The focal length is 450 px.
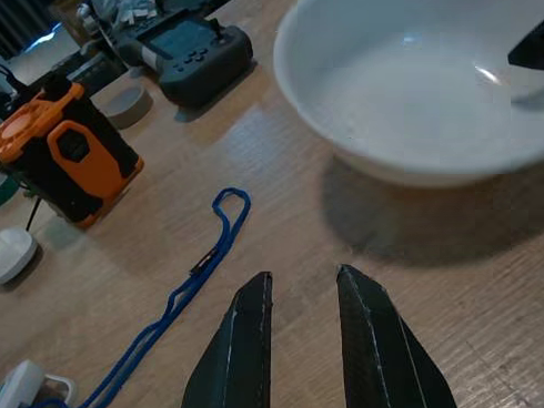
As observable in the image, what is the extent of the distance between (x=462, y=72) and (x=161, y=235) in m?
0.222

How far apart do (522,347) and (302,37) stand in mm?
186

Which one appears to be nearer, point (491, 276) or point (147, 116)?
point (491, 276)

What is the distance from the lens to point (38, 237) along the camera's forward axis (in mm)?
394

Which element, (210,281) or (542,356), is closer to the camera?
(542,356)

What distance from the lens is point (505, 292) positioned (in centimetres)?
19.4

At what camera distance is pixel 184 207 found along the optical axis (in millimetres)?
333

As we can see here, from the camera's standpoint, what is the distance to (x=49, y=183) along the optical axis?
34.3 centimetres

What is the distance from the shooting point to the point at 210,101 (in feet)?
1.391

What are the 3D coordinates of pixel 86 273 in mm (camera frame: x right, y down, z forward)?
(-136, 51, 331)

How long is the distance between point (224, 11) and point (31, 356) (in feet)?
1.416

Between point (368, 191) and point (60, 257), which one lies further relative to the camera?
point (60, 257)

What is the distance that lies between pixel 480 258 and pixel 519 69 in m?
0.116

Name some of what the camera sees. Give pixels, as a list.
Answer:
- blue cord [174,299]

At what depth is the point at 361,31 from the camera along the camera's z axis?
278 mm

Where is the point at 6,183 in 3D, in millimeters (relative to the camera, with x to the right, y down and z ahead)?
(-274, -21, 466)

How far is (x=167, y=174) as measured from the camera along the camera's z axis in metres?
0.374

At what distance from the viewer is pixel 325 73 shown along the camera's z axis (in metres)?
0.269
